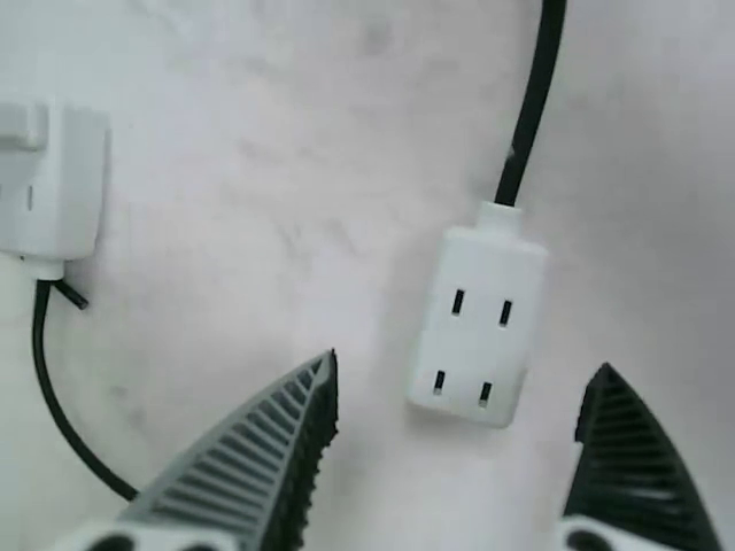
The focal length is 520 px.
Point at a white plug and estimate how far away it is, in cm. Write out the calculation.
Pixel: (478, 332)
Edge pixels: (458, 414), (507, 206)
Size in pixels = sqrt((507 - 458)**2 + (414 - 206)**2) = 214 px
Physical size ~ 5.7 cm
Distance from the camera = focal length * physical size / size in pixels = 520 * 5.7 / 214 = 13.9 cm
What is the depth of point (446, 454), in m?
0.16
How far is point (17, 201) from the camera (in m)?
0.15
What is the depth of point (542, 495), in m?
0.15
